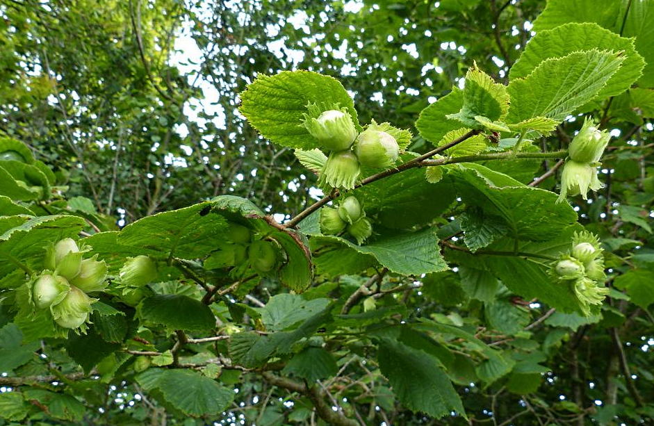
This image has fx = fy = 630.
Q: What's the minimum gripper opening that fits around the leafy husk around nut near <331, 127>?
A: Around 2.1 cm, I'd say.
Q: If I'm looking through this camera, how far away is the broad green leaf near <401, 250>?
A: The camera is 34.3 cm from the broad green leaf near <401, 250>.
